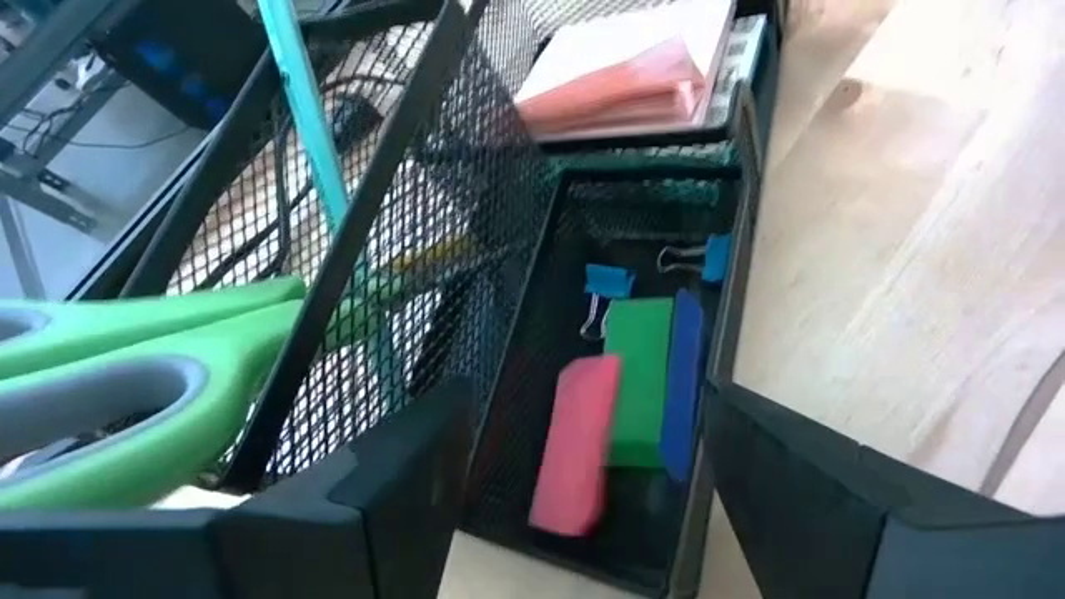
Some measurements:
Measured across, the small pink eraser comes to 0.017 meters.
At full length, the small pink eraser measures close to 0.049 meters.
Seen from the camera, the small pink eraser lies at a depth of 0.143 meters.
